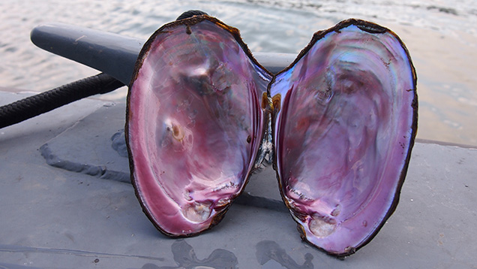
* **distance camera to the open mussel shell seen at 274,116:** 0.38 metres
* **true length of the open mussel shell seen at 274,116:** 0.17 metres
